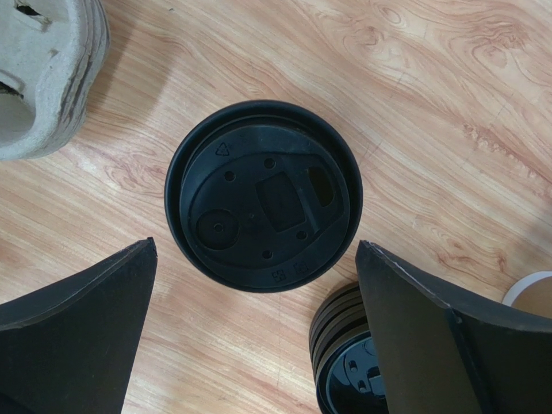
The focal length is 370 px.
how far ahead along the gripper direction is the black lid at (263, 186)
Give it in meters. 0.02 m
